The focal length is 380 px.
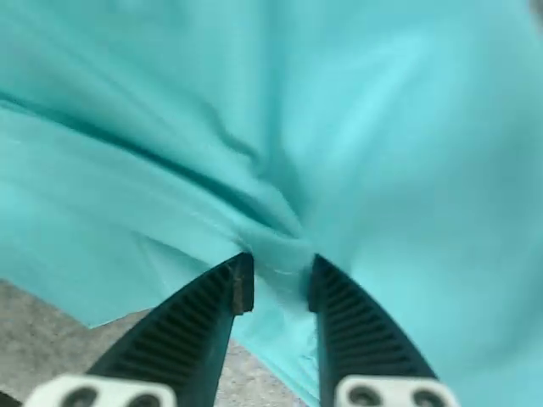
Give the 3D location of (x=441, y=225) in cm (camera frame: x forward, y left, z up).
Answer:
(13.5, -5.7, -0.7)

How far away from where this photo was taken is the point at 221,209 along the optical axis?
131 mm

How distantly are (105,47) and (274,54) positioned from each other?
0.050 metres

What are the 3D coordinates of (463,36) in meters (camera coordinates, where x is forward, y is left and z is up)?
(0.109, -0.052, 0.047)

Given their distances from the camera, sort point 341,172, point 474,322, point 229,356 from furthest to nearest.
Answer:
1. point 229,356
2. point 474,322
3. point 341,172

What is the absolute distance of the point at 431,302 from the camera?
0.149m

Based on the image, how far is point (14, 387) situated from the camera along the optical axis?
0.213 metres

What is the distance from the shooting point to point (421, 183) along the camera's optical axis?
129 millimetres

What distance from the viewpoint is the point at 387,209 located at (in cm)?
13.4

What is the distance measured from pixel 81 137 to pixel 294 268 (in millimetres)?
85

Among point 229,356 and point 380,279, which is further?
point 229,356

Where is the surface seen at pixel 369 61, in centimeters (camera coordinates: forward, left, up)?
(11.1, -2.6, 4.1)

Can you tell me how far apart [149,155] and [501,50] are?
11.2cm

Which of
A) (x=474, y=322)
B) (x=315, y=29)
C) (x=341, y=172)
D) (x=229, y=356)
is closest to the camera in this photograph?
(x=315, y=29)

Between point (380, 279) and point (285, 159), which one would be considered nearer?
point (285, 159)

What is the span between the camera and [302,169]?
126 mm

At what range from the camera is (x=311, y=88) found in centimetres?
11.4

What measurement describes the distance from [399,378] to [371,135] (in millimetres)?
72

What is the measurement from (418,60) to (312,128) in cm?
3.6

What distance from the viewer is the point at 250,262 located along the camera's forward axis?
5.10 inches

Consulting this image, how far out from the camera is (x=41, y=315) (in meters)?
0.182

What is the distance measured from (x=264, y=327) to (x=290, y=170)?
0.243 feet

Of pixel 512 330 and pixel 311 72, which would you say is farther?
pixel 512 330
